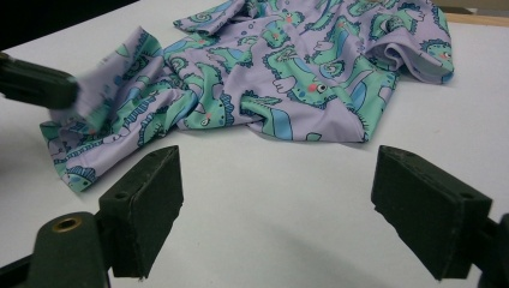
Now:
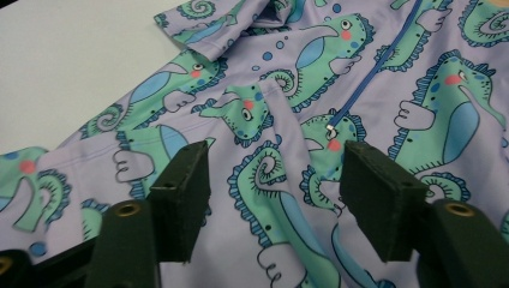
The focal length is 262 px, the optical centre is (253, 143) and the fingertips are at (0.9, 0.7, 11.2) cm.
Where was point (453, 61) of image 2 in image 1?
[341, 19]
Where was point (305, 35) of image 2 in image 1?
[265, 20]
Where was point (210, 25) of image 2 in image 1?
[209, 21]
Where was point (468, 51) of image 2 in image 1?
[351, 18]
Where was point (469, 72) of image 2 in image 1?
[350, 24]
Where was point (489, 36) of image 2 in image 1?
[360, 12]
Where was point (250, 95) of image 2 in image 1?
[233, 46]
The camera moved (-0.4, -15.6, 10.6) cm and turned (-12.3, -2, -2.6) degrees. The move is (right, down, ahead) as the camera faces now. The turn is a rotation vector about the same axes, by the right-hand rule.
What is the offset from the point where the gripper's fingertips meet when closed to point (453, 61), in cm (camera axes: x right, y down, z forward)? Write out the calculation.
In image 1: (341, 19)
Lens distortion: small
Corrected for the turn = (341, 19) rotated by (12.3, 2, 2.6) degrees = (372, -56)
Parallax in y = -56 - 61 = -117 px
Pixels from centre = -56 - 143 = -199 px
Depth = (focal length * move down - pixels from centre * move ahead) / parallax = (262 * (-15.6) - (-199) * 10.6) / (-117) = (-4087.2 - (-2109.4)) / (-117) = -1977.8 / (-117) = 16.9 cm
Right of the camera = (x - centre x) * depth / focal length = (453 - 253) * 16.9 / 262 = 12.9 cm
Down from the camera = (y - centre y) * depth / focal length = (61 - 143) * 16.9 / 262 = -5.3 cm
From the fingertips = (right, down, depth) - fingertips = (12.9, -5.3, 16.9) - (0.9, 0.7, 11.2) = (12.0, -6.0, 5.7) cm
Between the fingers? no
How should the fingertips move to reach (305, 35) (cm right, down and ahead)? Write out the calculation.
In image 1: (265, 20)
Lens distortion: small
Corrected for the turn = (265, 20) rotated by (12.3, 2, 2.6) degrees = (284, -57)
Parallax in y = -57 - 35 = -92 px
Pixels from centre = -57 - 143 = -200 px
Depth = (focal length * move down - pixels from centre * move ahead) / parallax = (262 * (-15.6) - (-200) * 10.6) / (-92) = (-4087.2 - (-2120)) / (-92) = -1967.2 / (-92) = 21.4 cm
Right of the camera = (x - centre x) * depth / focal length = (305 - 253) * 21.4 / 262 = 4.2 cm
Down from the camera = (y - centre y) * depth / focal length = (35 - 143) * 21.4 / 262 = -8.8 cm
From the fingertips = (right, down, depth) - fingertips = (4.2, -8.8, 21.4) - (0.9, 0.7, 11.2) = (3.3, -9.5, 10.2) cm
Between the fingers? no
